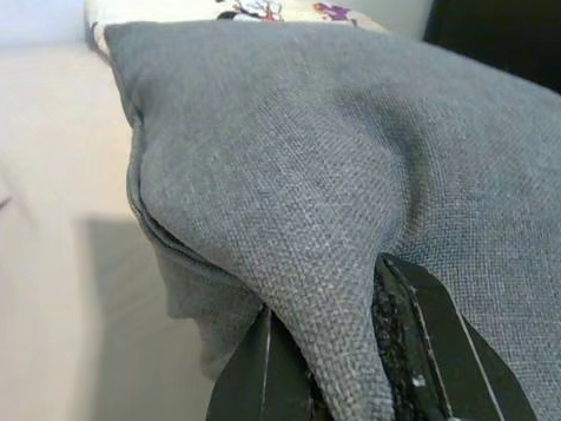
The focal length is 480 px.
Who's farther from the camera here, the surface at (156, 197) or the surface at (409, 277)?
The surface at (156, 197), it's more distant.
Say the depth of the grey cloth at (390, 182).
Somewhere near 107 mm.
